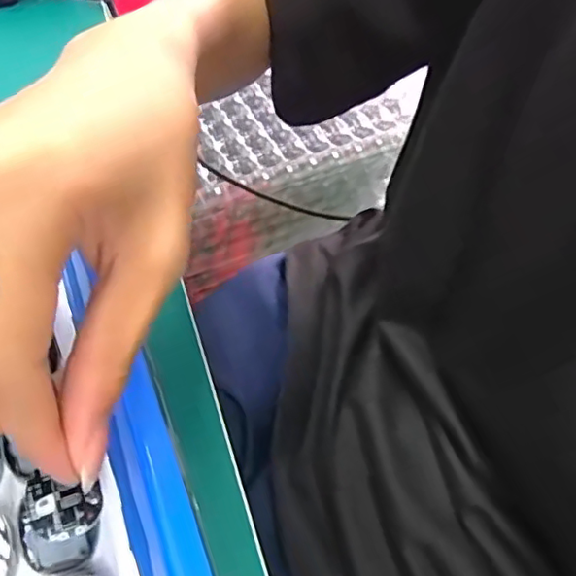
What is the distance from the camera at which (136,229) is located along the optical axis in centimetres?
15.1

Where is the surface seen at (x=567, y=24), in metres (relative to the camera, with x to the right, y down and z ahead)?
(0.087, -0.086, 0.213)

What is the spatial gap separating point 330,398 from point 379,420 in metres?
0.03

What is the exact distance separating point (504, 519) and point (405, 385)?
0.07 meters

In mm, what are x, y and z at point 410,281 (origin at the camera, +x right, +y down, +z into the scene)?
(58, -4, 326)

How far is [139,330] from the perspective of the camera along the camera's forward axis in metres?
0.15

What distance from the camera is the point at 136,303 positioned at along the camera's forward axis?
0.15 m

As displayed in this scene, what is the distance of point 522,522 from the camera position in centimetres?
29.9

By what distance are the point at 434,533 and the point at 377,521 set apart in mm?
28

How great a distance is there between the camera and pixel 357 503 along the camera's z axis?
0.33 metres

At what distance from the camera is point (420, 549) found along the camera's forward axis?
32.3 cm

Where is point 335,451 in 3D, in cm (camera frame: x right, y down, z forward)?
(2.1, 9.1, 34.0)

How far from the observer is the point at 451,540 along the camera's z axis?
31.8 cm

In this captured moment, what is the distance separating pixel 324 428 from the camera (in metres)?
0.34

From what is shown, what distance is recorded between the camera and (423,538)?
12.61 inches
